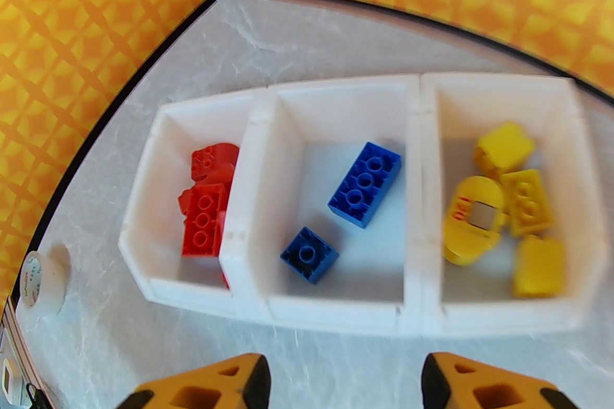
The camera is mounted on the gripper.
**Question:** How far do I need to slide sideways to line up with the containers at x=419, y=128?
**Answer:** right: 2.1 inches

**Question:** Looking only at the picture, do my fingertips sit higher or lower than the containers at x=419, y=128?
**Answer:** lower

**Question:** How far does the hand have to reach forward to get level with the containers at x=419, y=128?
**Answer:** 6.5 inches

